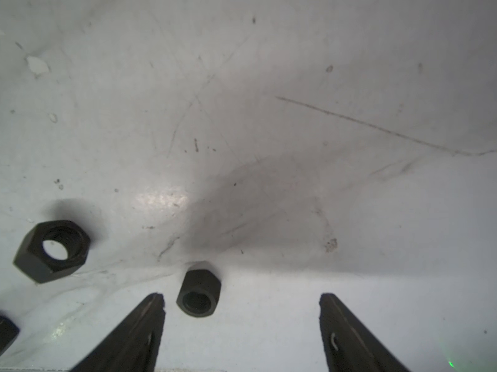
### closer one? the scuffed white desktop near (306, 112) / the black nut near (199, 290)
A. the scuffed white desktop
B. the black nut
A

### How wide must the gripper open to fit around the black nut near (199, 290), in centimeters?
2.0 centimeters

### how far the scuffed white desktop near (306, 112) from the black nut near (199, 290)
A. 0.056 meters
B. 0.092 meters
B

